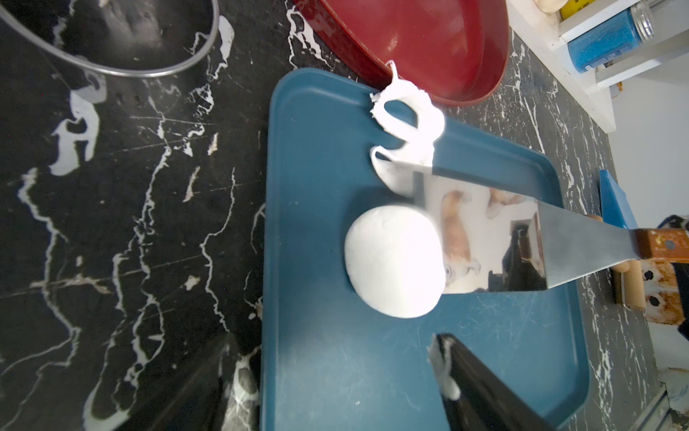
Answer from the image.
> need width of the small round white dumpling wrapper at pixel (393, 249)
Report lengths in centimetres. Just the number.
6
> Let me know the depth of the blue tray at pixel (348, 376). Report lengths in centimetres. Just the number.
15
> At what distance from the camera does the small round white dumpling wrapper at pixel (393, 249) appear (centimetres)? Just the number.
14
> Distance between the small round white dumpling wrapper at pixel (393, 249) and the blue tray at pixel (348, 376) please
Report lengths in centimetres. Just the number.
8
